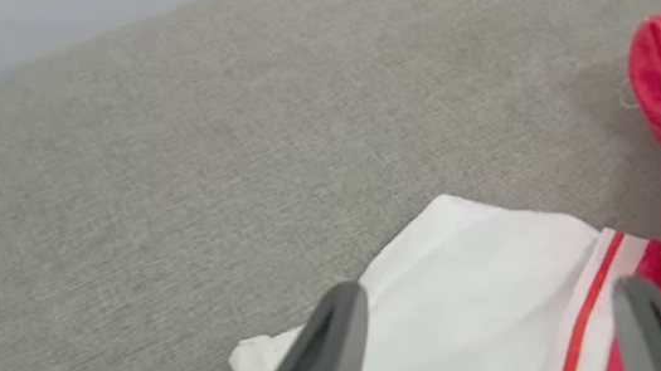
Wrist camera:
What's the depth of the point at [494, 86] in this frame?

284 mm

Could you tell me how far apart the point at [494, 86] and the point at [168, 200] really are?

150 mm

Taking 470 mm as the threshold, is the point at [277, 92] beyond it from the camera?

Nope

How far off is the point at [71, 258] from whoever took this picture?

268 mm

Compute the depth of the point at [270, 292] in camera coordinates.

245 mm

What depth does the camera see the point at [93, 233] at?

274 mm

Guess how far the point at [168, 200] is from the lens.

276 mm

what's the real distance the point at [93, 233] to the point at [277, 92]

97 mm

